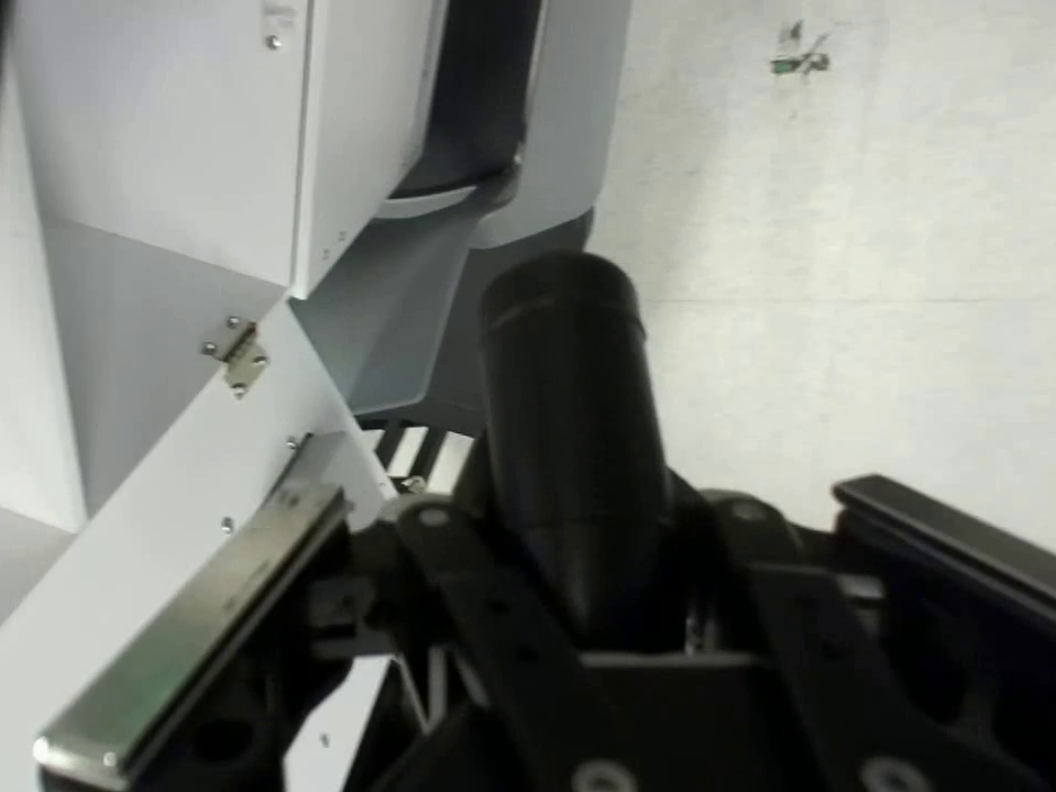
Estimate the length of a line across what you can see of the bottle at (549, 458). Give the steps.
True size ~ 3.0 cm
Edge pixels: (490, 469), (661, 439)
Size in the image = sqrt((661 - 490)**2 + (469 - 439)**2) = 174 px
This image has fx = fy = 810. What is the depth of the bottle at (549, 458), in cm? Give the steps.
Distance from the camera = focal length * true size / size in the image = 810 * 3.0 / 174 = 14.0 cm
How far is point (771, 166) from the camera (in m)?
1.195
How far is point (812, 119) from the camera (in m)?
1.142
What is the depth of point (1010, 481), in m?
1.388
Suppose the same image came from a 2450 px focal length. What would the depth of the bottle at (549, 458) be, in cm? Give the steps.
Distance from the camera = focal length * true size / size in the image = 2450 * 3.0 / 174 = 42.2 cm
